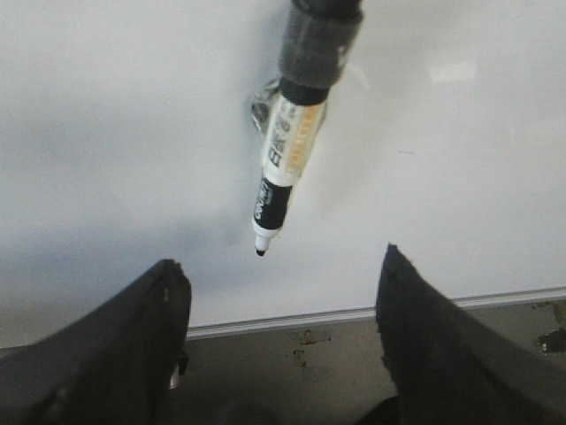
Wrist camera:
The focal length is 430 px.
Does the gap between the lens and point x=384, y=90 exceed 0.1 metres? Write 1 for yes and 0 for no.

1

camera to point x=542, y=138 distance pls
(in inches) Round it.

The z-distance from the camera to point x=542, y=138 is 8 inches.

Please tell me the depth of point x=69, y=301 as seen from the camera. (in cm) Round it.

Seen from the camera, point x=69, y=301 lies at a depth of 28 centimetres.

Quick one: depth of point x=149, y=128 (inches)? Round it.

From the viewpoint of this photo, point x=149, y=128 is 7 inches away.

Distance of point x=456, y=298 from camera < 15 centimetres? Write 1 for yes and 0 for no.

0

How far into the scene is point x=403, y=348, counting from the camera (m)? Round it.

Point x=403, y=348 lies at roughly 0.10 metres from the camera.

